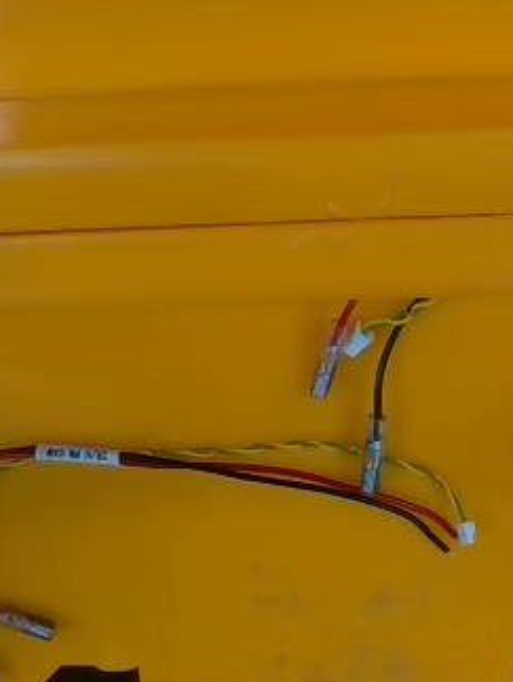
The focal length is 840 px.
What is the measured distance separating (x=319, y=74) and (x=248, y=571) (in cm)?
14.4

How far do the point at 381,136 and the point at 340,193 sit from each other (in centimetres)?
1.2

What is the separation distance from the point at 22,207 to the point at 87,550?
0.434 feet

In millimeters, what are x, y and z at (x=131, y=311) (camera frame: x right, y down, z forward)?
(-33, -8, 227)

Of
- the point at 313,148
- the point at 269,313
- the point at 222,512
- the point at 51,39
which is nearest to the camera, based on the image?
the point at 313,148

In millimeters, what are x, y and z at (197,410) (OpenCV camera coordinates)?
(-16, 19, 235)

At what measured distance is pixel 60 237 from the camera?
0.506ft

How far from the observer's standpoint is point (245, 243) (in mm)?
152

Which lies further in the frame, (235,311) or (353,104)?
(235,311)

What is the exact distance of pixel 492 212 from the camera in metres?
0.15

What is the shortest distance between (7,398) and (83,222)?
100 millimetres

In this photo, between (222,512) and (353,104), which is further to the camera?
(222,512)

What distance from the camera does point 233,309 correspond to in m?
0.22

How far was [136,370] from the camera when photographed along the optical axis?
232 mm

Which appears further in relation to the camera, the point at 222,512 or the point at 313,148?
the point at 222,512

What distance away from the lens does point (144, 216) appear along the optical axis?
152mm

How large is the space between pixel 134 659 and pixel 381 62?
19.2 cm

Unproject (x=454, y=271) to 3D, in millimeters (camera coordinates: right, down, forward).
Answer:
(36, -13, 150)

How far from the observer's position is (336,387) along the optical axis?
9.01 inches

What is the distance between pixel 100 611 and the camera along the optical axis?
0.26 meters

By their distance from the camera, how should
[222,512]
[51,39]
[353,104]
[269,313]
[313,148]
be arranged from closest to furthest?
[313,148]
[353,104]
[51,39]
[269,313]
[222,512]

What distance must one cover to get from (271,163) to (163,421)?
0.11m

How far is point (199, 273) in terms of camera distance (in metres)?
0.15
